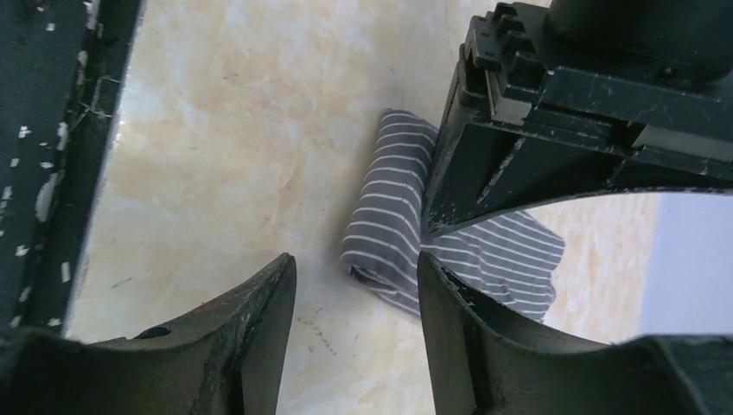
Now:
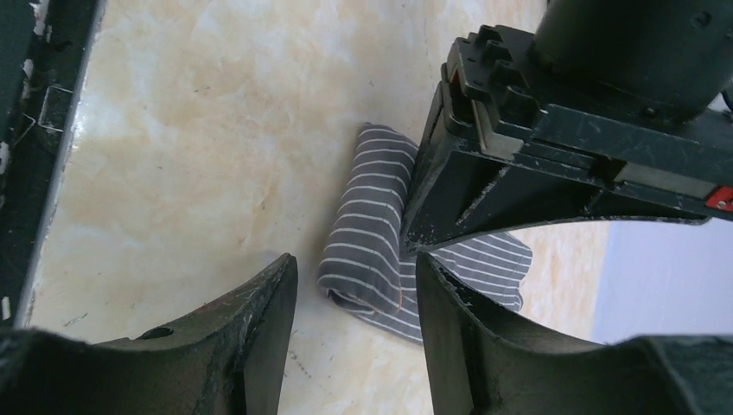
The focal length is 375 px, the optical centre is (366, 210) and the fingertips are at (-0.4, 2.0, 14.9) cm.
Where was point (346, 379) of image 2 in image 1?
[371, 359]
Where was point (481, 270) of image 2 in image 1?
[509, 258]
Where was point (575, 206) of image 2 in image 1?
[598, 179]
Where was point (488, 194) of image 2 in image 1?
[507, 169]
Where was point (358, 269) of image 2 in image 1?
[378, 246]
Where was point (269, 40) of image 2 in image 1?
[292, 30]
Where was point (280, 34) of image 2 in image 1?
[303, 24]
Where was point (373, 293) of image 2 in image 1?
[393, 270]
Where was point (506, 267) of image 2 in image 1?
[536, 257]
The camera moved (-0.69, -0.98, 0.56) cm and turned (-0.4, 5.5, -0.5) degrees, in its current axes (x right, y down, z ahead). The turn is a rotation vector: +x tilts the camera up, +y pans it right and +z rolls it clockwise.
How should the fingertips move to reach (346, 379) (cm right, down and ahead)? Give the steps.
Same point in image 1: (371, 359)
Lens distortion: small
Corrected for the turn = (371, 359) rotated by (0.4, -5.5, 0.5) degrees = (334, 356)
Disparity in y = 356 - 379 = -23 px
Pixels from centre = 356 - 210 = 146 px
Depth = (focal length · move down - pixels from centre · move ahead) / disparity = (375 · (-0.98) - 146 · 0.56) / (-23) = (-367.5 - 81.76) / (-23) = -449.26 / (-23) = 19.5 cm
Right of the camera = (x - centre x) · depth / focal length = (346 - 366) · 19.5 / 375 = -1.0 cm
Down from the camera = (y - centre y) · depth / focal length = (379 - 210) · 19.5 / 375 = 8.8 cm
From the fingertips = (right, down, depth) - fingertips = (-1.0, 8.8, 19.5) - (-0.4, 2.0, 14.9) = (-0.6, 6.8, 4.6) cm
Between the fingers? no
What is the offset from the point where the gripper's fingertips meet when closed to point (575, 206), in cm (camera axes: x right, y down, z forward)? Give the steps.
Same point in image 1: (598, 179)
Lens distortion: small
Corrected for the turn = (598, 179) rotated by (0.4, -5.5, 0.5) degrees = (551, 180)
Disparity in y = 180 - 206 = -26 px
Pixels from centre = 180 - 210 = -30 px
Depth = (focal length · move down - pixels from centre · move ahead) / disparity = (375 · (-0.98) - (-30) · 0.56) / (-26) = (-367.5 - (-16.8)) / (-26) = -350.7 / (-26) = 13.5 cm
Right of the camera = (x - centre x) · depth / focal length = (575 - 366) · 13.5 / 375 = 7.5 cm
Down from the camera = (y - centre y) · depth / focal length = (206 - 210) · 13.5 / 375 = -0.1 cm
From the fingertips = (right, down, depth) - fingertips = (7.5, -0.1, 13.5) - (-0.4, 2.0, 14.9) = (7.9, -2.1, -1.4) cm
Between the fingers? no
